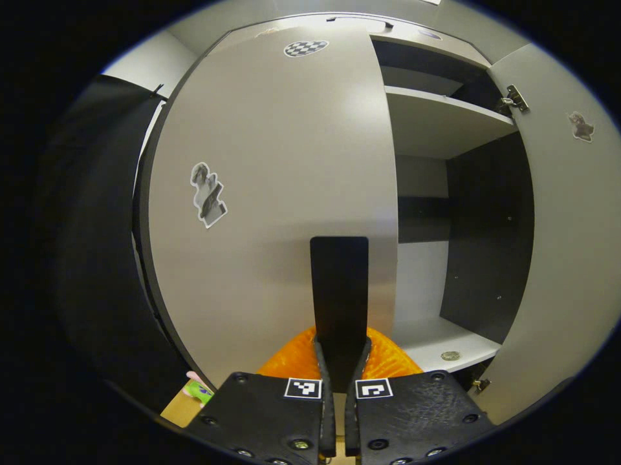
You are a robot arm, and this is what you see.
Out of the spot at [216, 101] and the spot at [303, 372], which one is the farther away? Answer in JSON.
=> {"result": "spot at [216, 101]"}
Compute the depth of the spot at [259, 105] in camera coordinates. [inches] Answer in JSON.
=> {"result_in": 6.4}
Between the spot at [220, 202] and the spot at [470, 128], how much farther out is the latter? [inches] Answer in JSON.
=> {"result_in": 1.1}
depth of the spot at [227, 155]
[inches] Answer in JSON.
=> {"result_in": 6.6}
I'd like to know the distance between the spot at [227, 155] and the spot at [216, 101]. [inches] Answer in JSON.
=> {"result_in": 3.4}
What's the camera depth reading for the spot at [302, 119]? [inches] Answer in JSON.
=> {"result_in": 6.4}
